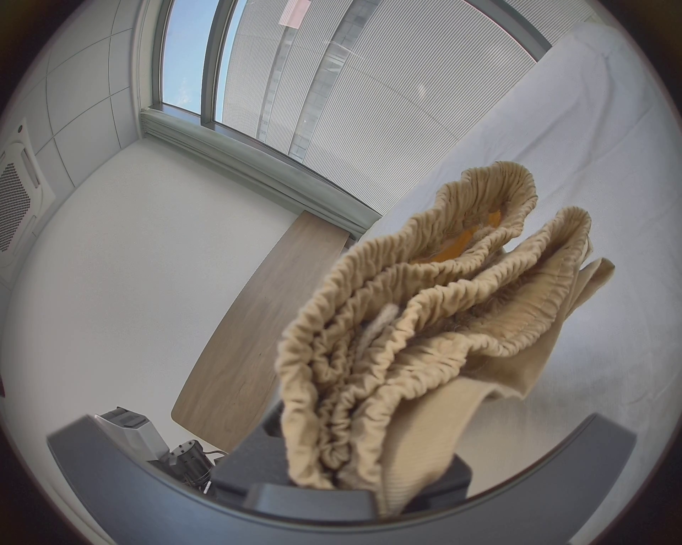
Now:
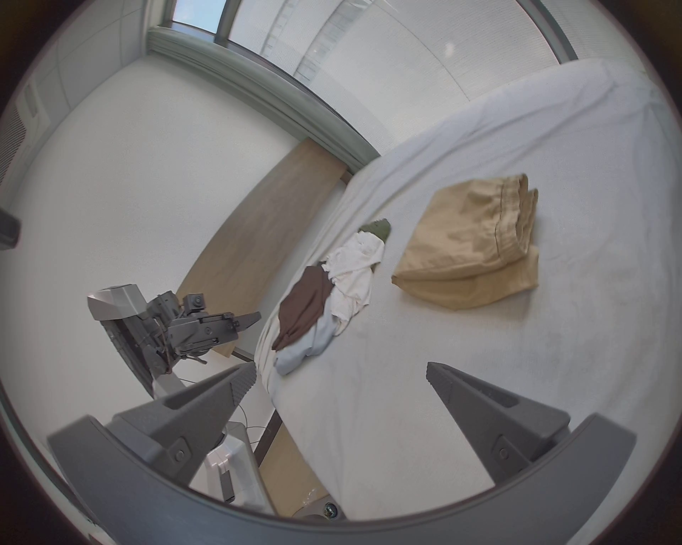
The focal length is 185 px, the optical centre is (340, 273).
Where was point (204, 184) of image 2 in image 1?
[202, 273]
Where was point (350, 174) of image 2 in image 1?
[354, 240]
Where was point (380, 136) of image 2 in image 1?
[377, 196]
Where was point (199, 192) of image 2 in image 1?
[199, 283]
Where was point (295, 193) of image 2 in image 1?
[297, 274]
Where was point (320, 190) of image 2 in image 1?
[325, 266]
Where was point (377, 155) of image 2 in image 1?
[379, 216]
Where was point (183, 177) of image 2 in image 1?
[182, 267]
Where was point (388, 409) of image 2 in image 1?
out of view
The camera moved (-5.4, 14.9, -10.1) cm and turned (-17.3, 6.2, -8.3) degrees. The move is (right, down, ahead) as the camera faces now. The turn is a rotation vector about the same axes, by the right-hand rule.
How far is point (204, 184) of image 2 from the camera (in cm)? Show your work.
Same point in image 1: (202, 273)
Lens distortion: too large to triangulate
Estimated depth ≈ 86.3 cm
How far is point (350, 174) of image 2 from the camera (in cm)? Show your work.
Same point in image 1: (354, 240)
Lens distortion: too large to triangulate
Estimated depth ≈ 135.8 cm
